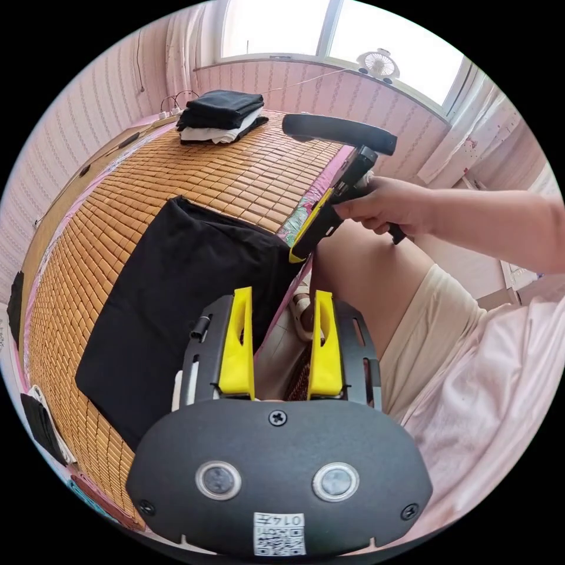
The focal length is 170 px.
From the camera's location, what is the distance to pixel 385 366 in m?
0.169

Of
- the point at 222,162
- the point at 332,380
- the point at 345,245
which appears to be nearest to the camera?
the point at 332,380

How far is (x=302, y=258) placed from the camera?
24.3 centimetres

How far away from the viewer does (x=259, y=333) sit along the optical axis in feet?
0.786

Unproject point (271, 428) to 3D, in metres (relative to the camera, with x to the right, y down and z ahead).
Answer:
(-0.004, 0.045, 0.043)

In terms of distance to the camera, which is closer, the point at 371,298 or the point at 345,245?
the point at 371,298

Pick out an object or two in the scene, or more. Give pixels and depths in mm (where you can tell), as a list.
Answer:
- bamboo mat [235, 170]: 331 mm
- small fan [378, 63]
- black short sleeve [176, 305]: 221 mm

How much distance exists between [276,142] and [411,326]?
22.92 inches

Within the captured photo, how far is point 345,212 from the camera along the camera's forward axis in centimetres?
16.4

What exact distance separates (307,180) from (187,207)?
274 mm

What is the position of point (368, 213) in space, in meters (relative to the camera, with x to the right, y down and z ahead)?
(0.091, -0.082, 0.155)

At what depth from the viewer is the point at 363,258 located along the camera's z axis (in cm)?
23.0

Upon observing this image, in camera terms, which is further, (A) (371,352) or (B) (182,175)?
(B) (182,175)

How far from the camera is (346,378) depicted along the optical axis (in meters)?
0.063

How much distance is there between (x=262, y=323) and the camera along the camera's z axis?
243mm

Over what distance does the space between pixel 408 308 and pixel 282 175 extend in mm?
375

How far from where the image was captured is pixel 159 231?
254mm

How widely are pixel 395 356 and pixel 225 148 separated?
2.029ft
